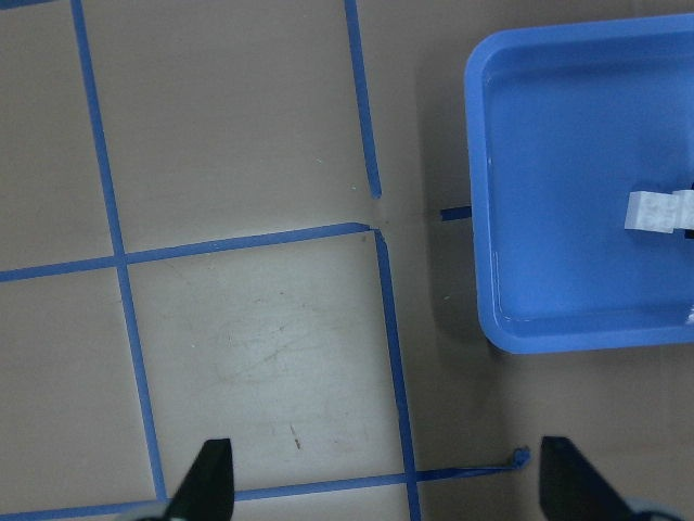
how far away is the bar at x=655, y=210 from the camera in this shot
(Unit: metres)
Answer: 0.419 metres
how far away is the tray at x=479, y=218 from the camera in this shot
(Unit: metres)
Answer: 0.415 metres
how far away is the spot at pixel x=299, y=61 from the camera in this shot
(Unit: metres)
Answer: 0.442 metres
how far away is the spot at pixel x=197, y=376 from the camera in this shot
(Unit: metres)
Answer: 0.474 metres
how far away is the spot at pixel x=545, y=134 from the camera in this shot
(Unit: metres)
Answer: 0.436 metres
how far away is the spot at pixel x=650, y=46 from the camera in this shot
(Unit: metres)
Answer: 0.413 metres
